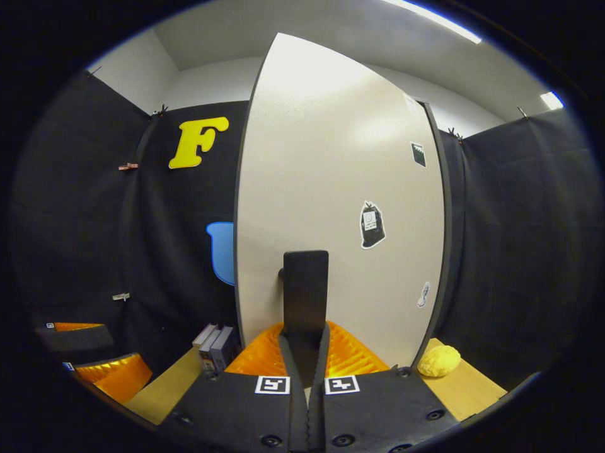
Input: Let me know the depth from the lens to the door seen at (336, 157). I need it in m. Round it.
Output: 0.18
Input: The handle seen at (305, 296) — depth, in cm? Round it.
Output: 13
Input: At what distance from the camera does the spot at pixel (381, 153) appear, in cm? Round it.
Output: 21
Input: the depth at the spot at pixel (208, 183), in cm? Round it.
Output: 78
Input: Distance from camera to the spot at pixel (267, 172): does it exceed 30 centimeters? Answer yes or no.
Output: no
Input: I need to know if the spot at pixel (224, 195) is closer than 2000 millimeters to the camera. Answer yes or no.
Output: yes
